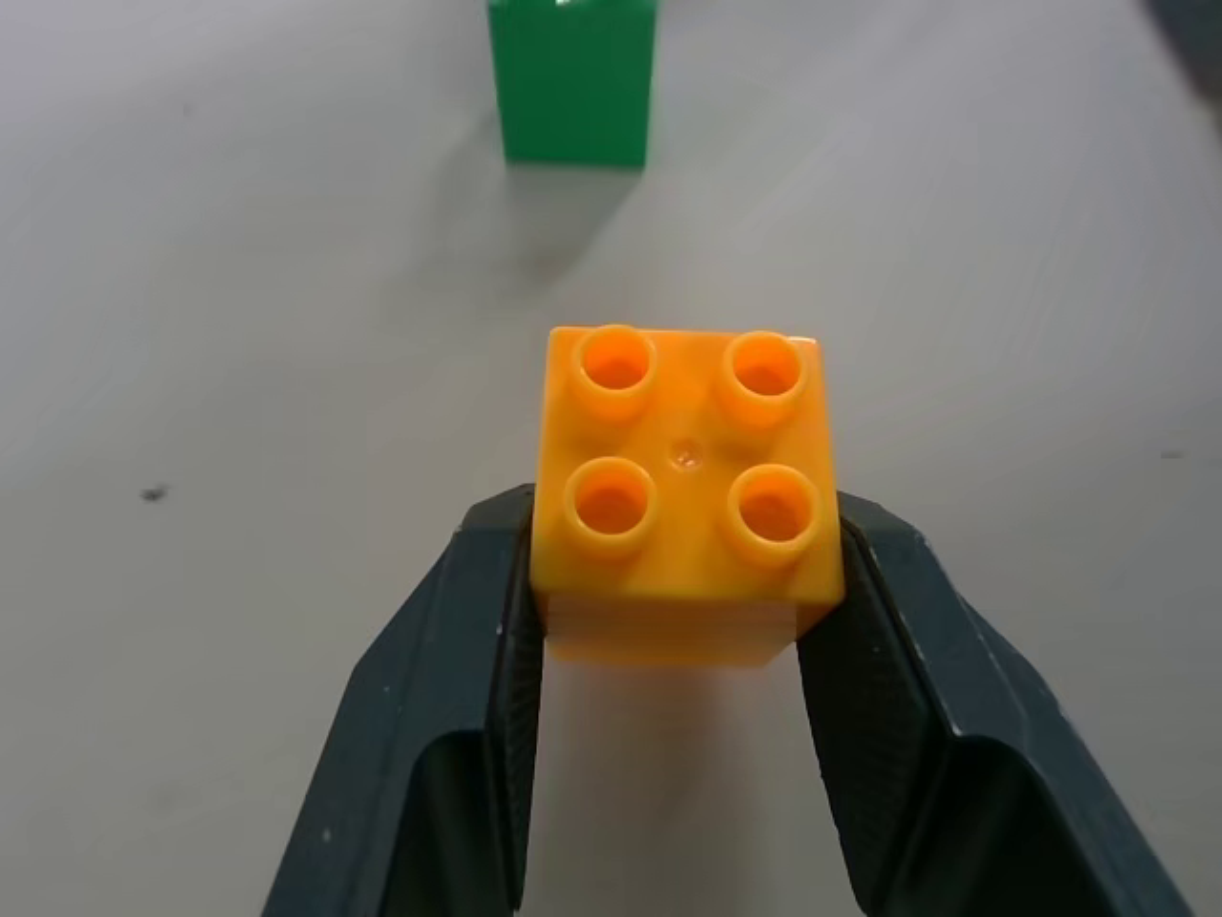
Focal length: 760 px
How wide is the orange cube at (688,499), for grasping purposes?

0.032 m

which of the orange cube at (688,499) and the green cube at (571,75) does the camera see from farther away

the green cube

